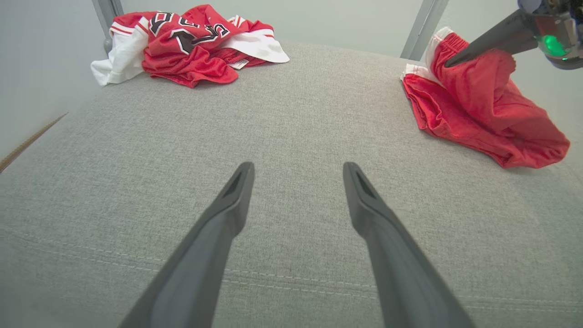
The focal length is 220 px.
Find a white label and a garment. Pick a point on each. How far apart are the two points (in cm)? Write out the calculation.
White label: at (237, 65), depth ≈ 32.8 cm
Garment: at (472, 110), depth ≈ 24.1 cm
Offset across the image ≈ 29.2 cm
Depth offset = 32.8 - 24.1 = 8.7 cm
Distance = √(offset across the image² + depth offset²) = √(29.2² + 8.7²) = 30.5 cm
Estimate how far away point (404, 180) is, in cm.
21.7
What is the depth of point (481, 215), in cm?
20.2
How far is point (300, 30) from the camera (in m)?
0.737
